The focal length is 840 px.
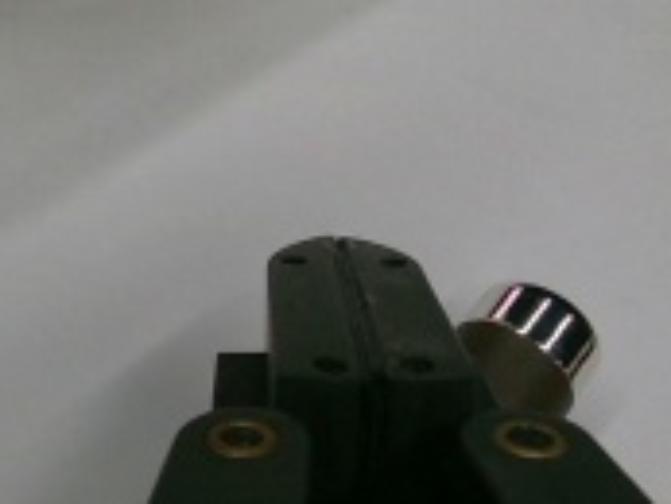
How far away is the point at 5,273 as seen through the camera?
0.125 metres

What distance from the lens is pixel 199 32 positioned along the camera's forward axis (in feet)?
0.523

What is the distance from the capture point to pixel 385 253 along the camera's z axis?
0.107 m

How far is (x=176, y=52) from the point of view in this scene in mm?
156

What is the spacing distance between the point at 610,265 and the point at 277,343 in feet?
0.270

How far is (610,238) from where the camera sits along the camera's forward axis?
0.490ft

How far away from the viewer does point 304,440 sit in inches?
2.73

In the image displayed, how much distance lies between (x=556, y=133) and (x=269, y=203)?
0.057 meters

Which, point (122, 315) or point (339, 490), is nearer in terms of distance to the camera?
point (339, 490)

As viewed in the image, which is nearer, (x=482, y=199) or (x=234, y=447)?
(x=234, y=447)

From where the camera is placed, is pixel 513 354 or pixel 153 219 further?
pixel 153 219

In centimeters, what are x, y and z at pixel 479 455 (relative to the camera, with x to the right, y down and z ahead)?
(1.2, 1.7, 7.0)

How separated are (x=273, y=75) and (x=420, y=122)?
0.093ft

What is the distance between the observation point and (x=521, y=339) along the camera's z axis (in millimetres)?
109

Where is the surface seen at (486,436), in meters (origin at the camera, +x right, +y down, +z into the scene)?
(0.013, 0.016, 0.073)

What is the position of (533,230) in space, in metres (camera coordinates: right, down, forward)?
(0.034, -0.003, 0.148)

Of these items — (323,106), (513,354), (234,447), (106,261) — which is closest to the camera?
(234,447)

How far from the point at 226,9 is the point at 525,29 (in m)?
0.060

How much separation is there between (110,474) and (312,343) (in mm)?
46

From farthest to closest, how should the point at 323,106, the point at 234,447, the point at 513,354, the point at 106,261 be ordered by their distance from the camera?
the point at 323,106 > the point at 106,261 > the point at 513,354 > the point at 234,447

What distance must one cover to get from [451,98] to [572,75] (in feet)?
0.088

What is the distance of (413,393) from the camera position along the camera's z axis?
0.254 feet

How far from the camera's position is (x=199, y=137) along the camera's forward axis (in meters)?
0.146
